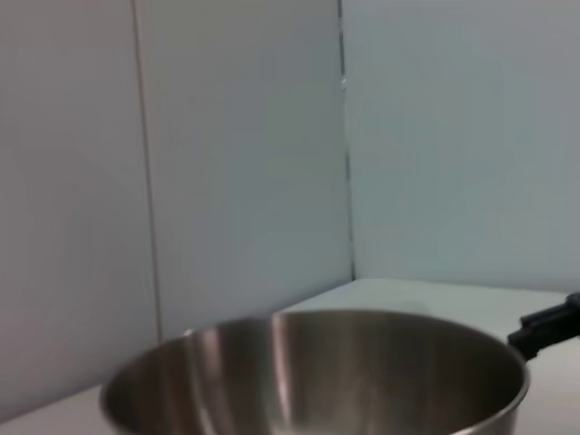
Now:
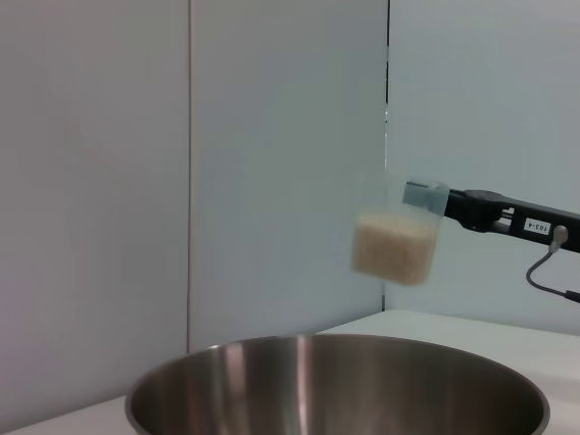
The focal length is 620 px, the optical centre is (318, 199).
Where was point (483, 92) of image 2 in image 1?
[442, 55]
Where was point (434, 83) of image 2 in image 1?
[393, 48]
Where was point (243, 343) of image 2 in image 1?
[217, 328]
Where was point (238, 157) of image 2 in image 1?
[198, 134]
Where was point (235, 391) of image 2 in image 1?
[212, 376]
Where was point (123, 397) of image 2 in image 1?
[96, 389]
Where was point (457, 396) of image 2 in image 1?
[436, 364]
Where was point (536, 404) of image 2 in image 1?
[516, 368]
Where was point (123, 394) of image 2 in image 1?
[95, 383]
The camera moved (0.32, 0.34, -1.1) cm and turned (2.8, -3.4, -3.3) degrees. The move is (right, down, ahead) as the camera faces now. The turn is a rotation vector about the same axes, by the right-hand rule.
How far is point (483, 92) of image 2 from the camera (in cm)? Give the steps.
In image 1: (442, 55)
Lens distortion: small
With the camera's turn undone = (442, 55) rotated by (-2.8, 3.4, 3.3) degrees = (487, 93)
Disparity in x = 487 - 483 = 4 px, too small to triangulate
Estimated depth ≈ 86.3 cm
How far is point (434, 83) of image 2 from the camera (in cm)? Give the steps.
In image 1: (393, 48)
Lens distortion: small
With the camera's turn undone = (393, 48) rotated by (-2.8, 3.4, 3.3) degrees = (437, 84)
Disparity in x = 437 - 434 = 3 px, too small to triangulate
Estimated depth ≈ 90.6 cm
